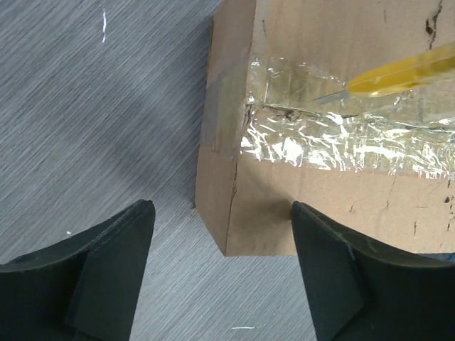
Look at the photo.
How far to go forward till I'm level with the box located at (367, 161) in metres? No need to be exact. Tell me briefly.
Approximately 0.03 meters.

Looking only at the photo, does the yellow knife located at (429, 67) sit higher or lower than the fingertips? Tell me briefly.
In the photo, the yellow knife located at (429, 67) appears higher than the fingertips.

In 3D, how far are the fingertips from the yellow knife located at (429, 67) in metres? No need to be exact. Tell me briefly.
About 0.10 meters from the yellow knife.

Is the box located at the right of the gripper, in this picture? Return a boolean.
True

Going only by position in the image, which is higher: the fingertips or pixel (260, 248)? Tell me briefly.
In the image, the fingertips appear higher than pixel (260, 248).

